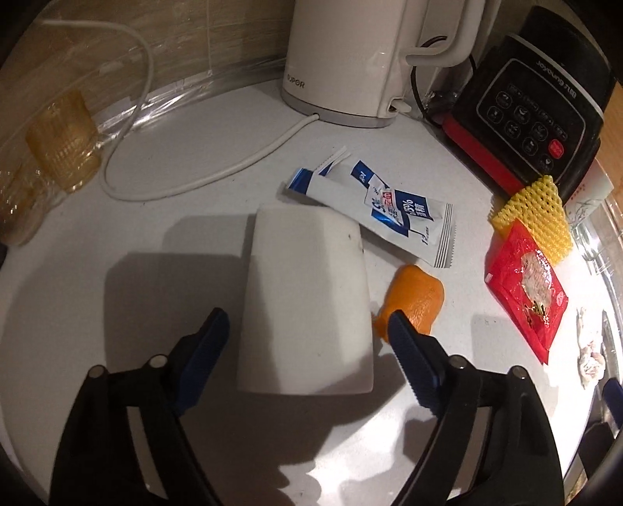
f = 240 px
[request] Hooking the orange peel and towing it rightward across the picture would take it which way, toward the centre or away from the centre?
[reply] away from the centre
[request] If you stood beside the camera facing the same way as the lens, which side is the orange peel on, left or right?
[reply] right
